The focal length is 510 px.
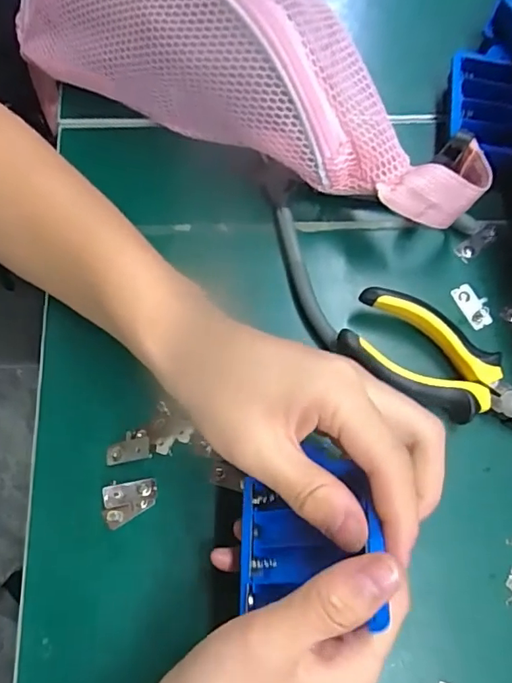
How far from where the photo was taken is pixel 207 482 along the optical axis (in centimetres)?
28.2

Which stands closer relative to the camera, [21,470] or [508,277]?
[508,277]

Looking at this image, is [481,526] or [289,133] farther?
[289,133]

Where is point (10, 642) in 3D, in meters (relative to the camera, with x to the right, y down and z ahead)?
(-0.209, 0.256, 0.389)

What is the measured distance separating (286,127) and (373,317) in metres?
0.119

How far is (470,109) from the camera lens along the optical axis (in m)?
0.354

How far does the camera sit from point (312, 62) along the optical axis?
0.301m

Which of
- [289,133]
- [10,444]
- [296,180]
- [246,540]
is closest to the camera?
[246,540]

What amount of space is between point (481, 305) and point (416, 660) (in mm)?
211

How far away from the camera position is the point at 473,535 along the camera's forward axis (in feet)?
0.907

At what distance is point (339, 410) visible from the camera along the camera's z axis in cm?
19.8

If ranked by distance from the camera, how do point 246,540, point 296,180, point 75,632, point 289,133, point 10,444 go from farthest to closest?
point 10,444 → point 296,180 → point 289,133 → point 75,632 → point 246,540

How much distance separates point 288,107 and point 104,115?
138 millimetres

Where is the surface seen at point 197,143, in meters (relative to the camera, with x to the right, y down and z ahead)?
(-0.039, -0.124, 0.359)

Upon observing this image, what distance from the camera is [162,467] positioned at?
284 millimetres

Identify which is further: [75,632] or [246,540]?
[75,632]

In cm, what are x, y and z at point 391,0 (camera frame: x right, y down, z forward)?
(9.7, -23.9, 42.2)

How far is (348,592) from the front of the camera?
16.9 centimetres

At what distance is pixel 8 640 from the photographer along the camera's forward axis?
1.281 ft

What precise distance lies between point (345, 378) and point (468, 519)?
143mm

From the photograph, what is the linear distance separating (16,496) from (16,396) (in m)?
0.081

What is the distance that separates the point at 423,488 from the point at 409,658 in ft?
0.380

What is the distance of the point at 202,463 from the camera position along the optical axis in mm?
286
